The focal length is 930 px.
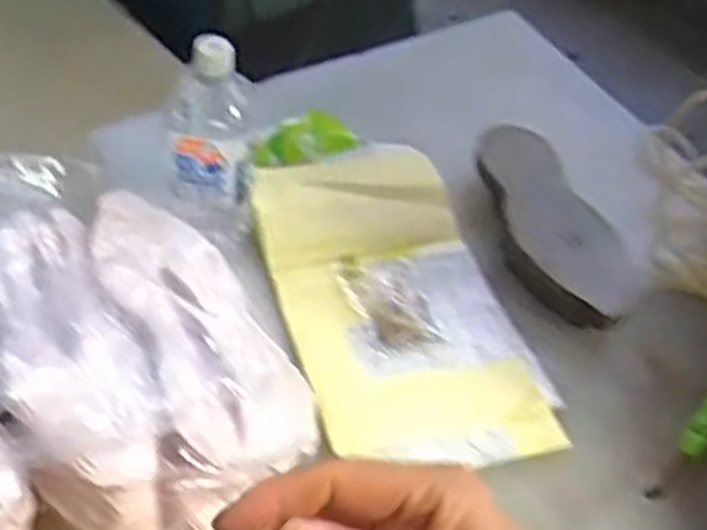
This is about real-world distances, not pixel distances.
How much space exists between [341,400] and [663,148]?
0.521 meters

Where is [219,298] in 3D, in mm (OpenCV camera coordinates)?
(-108, 28, 736)

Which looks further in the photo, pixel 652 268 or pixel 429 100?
pixel 429 100

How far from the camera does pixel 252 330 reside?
0.730 m

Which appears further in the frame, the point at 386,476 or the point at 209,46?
the point at 209,46

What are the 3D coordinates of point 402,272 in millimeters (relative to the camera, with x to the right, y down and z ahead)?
(46, 9, 883)

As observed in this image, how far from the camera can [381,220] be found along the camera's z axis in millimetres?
919

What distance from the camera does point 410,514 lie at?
294mm

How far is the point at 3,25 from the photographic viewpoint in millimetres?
1689

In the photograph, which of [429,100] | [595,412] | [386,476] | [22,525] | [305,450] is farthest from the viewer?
[429,100]

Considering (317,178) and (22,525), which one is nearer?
(22,525)

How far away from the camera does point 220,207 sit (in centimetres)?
85.0

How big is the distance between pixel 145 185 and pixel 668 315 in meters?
0.518

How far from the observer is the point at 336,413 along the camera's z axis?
2.558 feet

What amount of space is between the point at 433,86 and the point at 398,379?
1.328ft

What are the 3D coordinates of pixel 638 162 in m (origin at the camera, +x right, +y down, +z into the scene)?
(0.304, -0.106, 1.024)

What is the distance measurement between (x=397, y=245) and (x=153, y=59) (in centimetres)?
94.6

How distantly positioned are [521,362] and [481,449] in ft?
0.360

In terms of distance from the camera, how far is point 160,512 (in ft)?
2.294

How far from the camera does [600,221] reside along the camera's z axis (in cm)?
91.7

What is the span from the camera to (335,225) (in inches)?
35.73

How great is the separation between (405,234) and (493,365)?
6.46 inches

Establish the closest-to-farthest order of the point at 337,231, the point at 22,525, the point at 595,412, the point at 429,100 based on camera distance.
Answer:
the point at 22,525 < the point at 595,412 < the point at 337,231 < the point at 429,100
